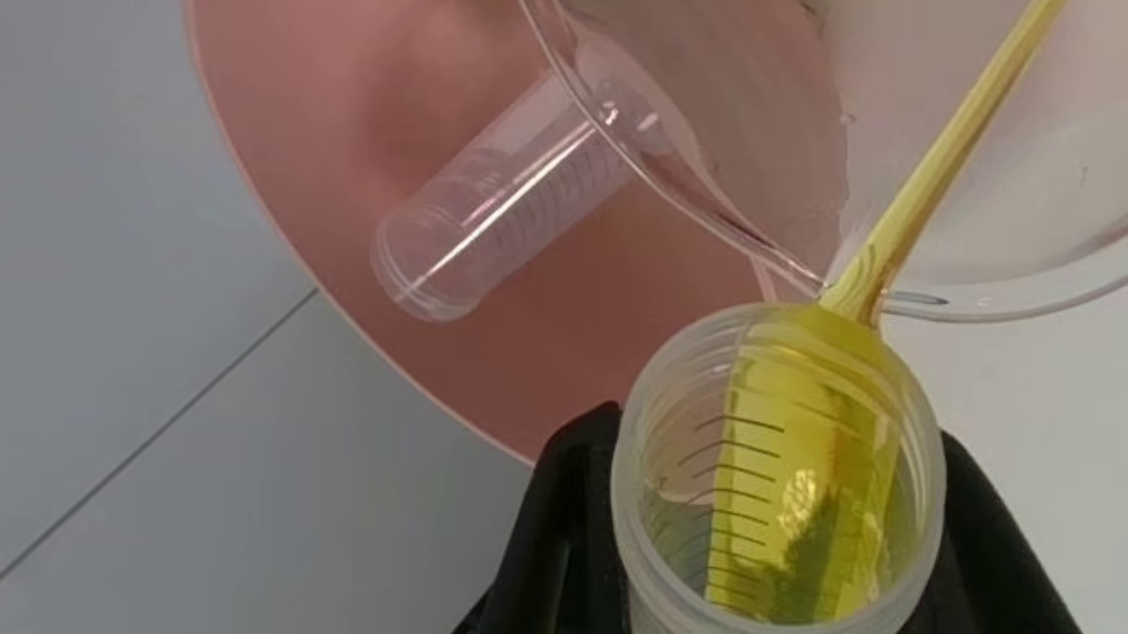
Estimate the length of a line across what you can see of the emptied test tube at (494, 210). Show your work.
Physical span ≈ 2.8 cm
Endpoints: (453, 161), (532, 254)
Span in the image = sqrt((532 - 453)^2 + (254 - 161)^2) = 122 px
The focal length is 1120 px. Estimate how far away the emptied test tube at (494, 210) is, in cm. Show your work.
Depth = focal length * physical span / span in the image = 1120 * 2.8 / 122 = 25.7 cm
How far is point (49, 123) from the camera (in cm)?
29.0
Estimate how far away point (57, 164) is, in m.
0.299
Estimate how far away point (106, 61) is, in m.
0.295
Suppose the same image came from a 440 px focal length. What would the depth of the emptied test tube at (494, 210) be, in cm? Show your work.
Depth = focal length * physical span / span in the image = 440 * 2.8 / 122 = 10.1 cm
